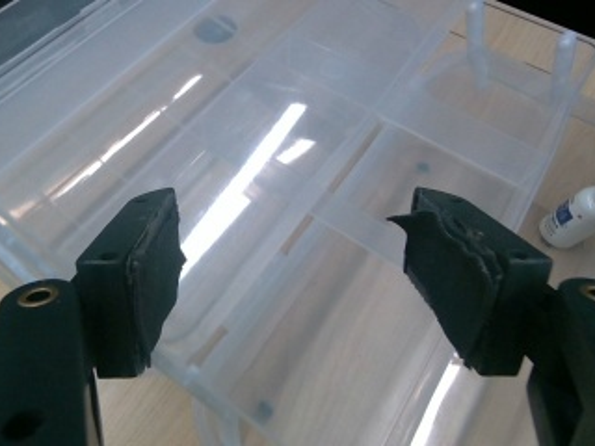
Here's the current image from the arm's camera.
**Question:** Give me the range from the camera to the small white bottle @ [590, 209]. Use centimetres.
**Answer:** 31.2 centimetres

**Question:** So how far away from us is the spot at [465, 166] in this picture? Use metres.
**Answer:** 0.391 metres

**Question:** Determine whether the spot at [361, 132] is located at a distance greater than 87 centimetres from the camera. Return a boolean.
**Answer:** false

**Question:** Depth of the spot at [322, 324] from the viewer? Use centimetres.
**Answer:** 30.9 centimetres

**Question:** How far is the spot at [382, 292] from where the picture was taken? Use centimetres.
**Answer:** 32.5 centimetres

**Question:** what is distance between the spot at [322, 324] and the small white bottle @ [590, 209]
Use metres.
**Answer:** 0.214 metres

